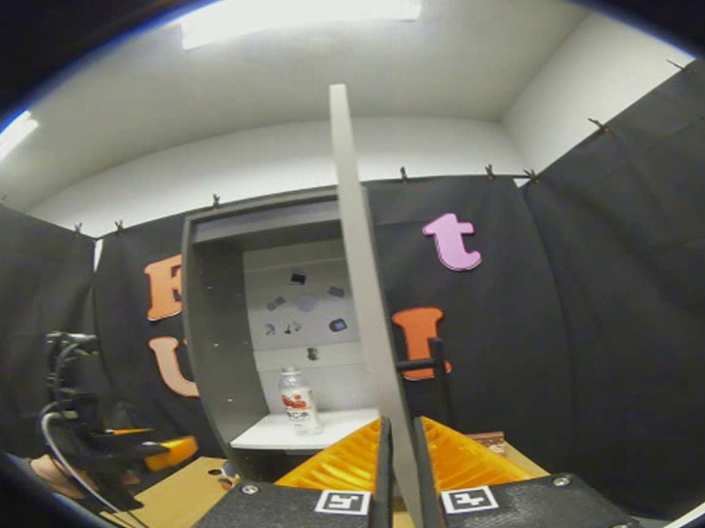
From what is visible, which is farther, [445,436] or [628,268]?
[628,268]

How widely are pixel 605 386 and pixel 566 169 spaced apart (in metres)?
0.94

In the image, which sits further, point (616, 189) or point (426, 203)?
point (426, 203)

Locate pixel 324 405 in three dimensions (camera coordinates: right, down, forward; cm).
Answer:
(-9.6, 47.4, 83.9)

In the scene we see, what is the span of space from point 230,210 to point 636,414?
1413 mm

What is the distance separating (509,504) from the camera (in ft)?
0.15

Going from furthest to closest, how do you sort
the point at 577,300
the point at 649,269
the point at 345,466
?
the point at 577,300
the point at 649,269
the point at 345,466

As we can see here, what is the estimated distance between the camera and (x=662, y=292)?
1.901ft

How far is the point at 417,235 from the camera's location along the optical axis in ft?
3.57

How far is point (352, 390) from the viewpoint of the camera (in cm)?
85.5

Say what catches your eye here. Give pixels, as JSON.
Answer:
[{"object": "cabinet door", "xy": [363, 313]}]

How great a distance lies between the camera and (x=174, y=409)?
3.147 feet

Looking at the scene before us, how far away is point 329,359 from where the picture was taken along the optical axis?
34.67 inches

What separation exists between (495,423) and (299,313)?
0.78 meters

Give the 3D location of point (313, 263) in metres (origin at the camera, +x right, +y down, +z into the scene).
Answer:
(-0.120, -0.003, 0.947)

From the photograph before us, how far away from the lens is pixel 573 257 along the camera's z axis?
93.8 centimetres

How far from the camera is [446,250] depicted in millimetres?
1055

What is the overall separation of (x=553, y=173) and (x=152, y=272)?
1.72 m
